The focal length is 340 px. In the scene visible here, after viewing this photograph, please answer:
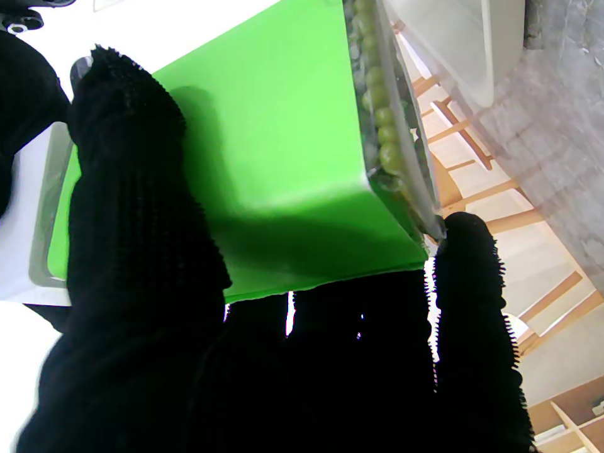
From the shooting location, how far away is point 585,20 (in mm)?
198

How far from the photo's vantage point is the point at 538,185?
1.285ft

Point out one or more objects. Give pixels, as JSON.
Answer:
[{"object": "green box", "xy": [276, 156]}]

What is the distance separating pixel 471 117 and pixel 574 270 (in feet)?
0.807

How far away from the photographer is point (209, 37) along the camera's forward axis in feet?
2.437

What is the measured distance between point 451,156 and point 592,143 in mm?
261

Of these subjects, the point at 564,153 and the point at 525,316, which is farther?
the point at 525,316

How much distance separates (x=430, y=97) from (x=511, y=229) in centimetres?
25.9

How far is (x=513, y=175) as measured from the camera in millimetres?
451

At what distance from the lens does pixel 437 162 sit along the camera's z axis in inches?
20.06

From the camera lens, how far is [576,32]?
0.210 m

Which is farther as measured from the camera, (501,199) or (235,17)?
(235,17)

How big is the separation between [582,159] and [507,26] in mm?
132

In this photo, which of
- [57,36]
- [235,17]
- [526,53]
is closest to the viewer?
[526,53]

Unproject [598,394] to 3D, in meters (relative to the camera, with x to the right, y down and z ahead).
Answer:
(0.319, 0.180, 0.348)

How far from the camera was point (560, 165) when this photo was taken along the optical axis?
0.319 meters

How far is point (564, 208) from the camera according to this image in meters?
0.358

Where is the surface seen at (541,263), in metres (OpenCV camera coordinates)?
(0.301, 0.047, 0.414)
